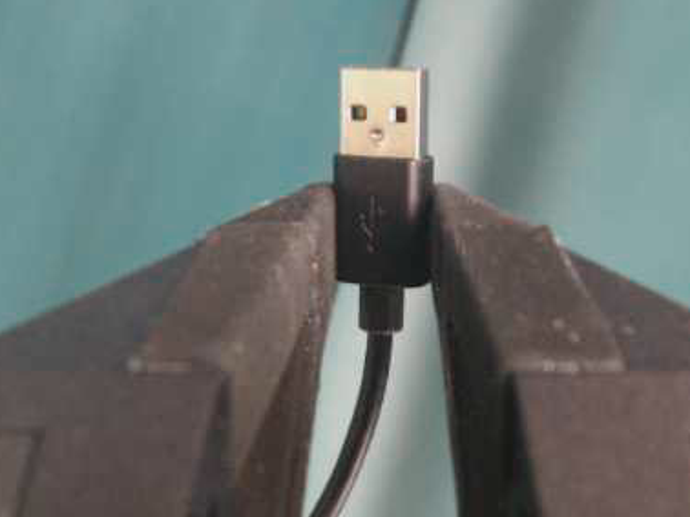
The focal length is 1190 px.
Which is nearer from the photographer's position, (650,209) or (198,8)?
(198,8)

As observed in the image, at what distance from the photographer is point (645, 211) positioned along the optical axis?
53.4cm

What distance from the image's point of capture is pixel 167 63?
38.5 centimetres

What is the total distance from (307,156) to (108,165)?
0.118 meters

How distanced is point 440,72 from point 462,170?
0.047m

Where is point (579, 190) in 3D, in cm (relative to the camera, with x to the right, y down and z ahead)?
(10.7, -3.1, 53.9)

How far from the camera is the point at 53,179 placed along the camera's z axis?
363 millimetres

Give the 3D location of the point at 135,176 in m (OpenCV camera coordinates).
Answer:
(-0.069, -0.027, 0.394)

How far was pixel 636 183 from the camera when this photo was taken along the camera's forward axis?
1.753 ft

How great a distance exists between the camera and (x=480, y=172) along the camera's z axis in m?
0.546

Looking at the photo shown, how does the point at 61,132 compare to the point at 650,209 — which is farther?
the point at 650,209

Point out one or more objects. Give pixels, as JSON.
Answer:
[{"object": "USB", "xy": [384, 176]}]

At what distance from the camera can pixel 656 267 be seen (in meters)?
0.535

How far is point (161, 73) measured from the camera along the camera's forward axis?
1.265 feet

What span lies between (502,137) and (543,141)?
18 mm

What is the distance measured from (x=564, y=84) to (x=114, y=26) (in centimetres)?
24.7

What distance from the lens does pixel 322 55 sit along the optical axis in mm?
464
